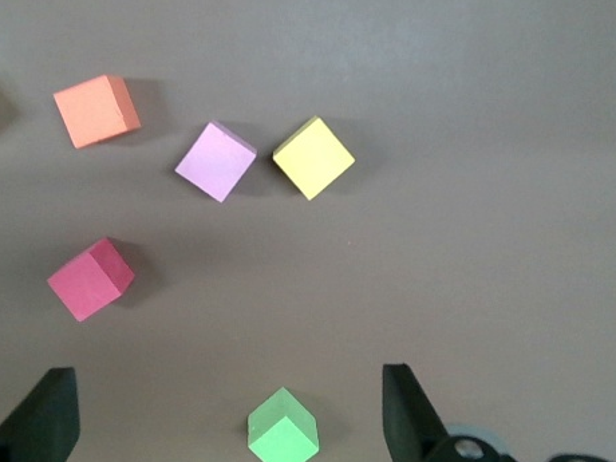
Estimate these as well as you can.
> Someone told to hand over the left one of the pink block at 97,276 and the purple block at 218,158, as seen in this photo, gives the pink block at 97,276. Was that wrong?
No.
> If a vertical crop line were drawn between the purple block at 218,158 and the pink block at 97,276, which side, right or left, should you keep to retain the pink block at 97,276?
Left.
